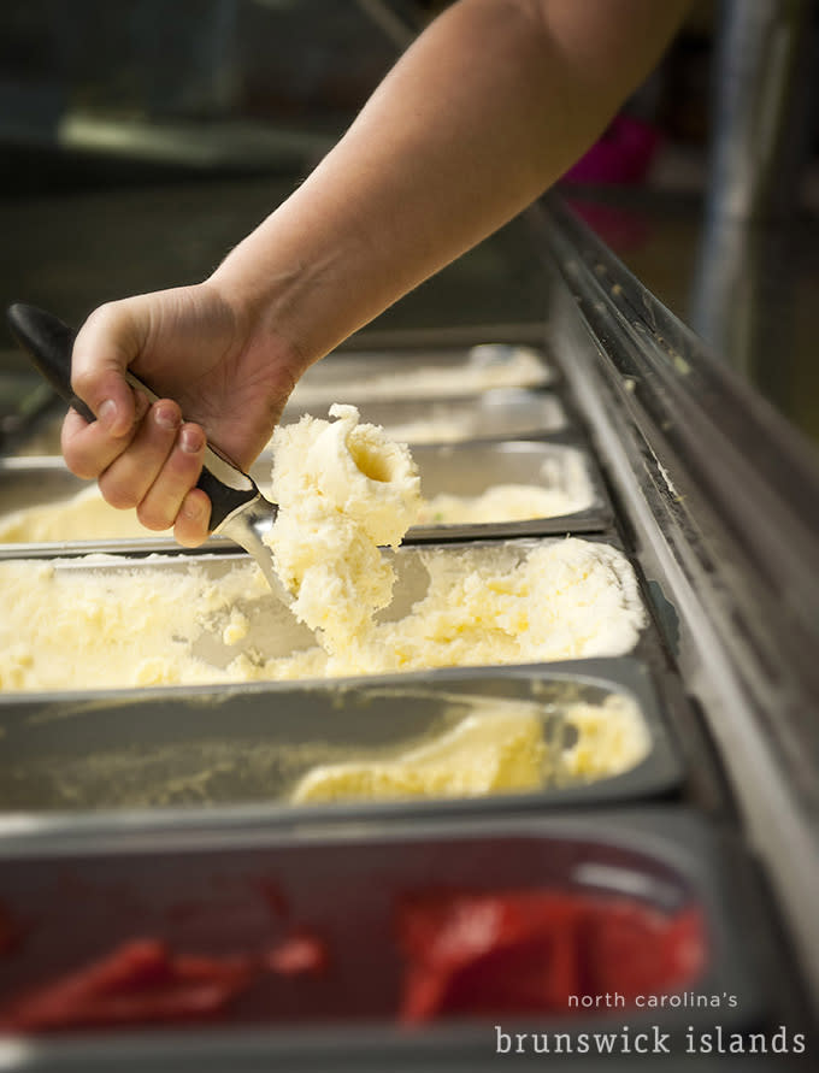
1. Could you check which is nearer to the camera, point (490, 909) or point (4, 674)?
Point (490, 909).
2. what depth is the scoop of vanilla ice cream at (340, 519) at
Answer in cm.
Approx. 63.3 cm.
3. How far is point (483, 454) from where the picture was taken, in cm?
Approx. 83.4 cm.
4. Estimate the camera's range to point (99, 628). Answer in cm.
Approx. 68.6 cm.
